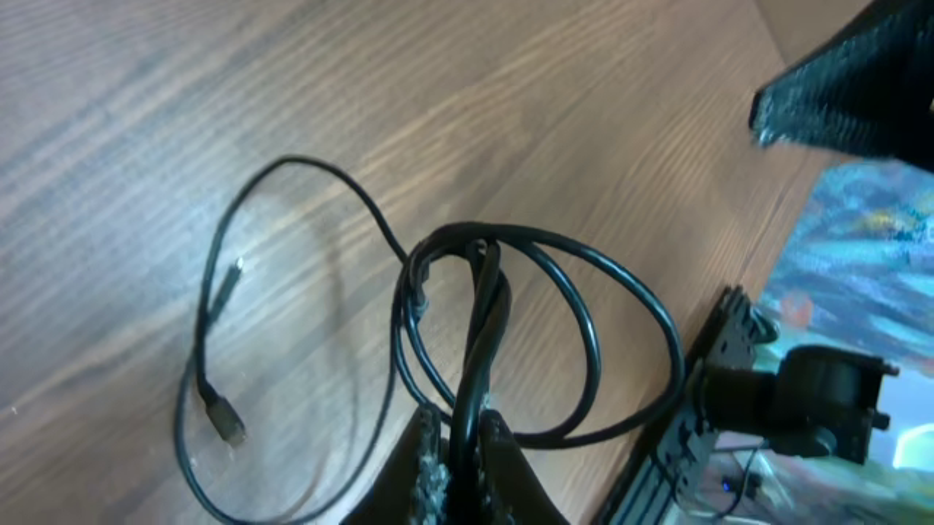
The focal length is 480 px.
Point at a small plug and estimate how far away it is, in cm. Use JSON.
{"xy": [222, 414], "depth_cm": 28.1}
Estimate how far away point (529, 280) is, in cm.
41.8
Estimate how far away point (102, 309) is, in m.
0.258
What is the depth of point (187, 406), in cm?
27.4
